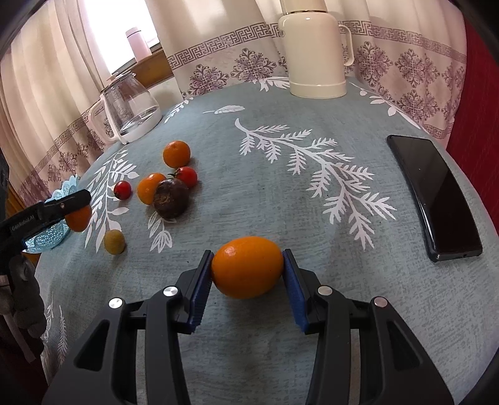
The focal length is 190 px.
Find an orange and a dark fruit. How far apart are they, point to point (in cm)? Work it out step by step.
Orange: at (246, 266), depth ≈ 9.9 cm
Dark fruit: at (170, 200), depth ≈ 18.4 cm
Offset across the image ≈ 8.6 cm
Depth offset = 18.4 - 9.9 = 8.5 cm
Total distance = √(offset across the image² + depth offset²) = √(8.6² + 8.5²) = 12.1 cm
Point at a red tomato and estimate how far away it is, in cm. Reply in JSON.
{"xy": [187, 174], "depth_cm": 20.8}
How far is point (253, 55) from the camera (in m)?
0.45
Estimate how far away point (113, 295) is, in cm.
14.2
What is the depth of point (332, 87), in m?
0.29
